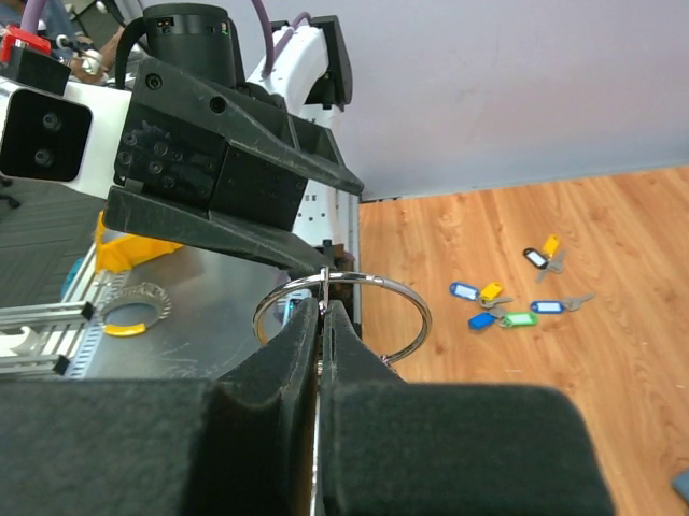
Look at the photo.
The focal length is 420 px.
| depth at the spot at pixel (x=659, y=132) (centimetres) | 80 |
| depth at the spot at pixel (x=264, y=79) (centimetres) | 42 |
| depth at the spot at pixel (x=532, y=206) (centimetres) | 78 |
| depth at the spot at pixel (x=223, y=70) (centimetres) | 28 |
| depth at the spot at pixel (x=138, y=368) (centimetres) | 69 |
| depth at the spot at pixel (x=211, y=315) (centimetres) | 74 |
